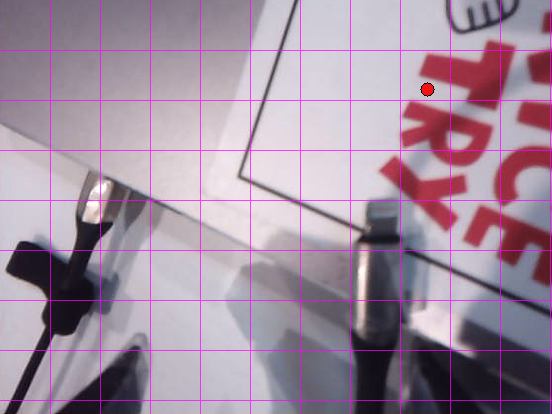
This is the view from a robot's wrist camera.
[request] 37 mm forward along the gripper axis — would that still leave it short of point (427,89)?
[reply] no
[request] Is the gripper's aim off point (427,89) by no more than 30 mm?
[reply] no
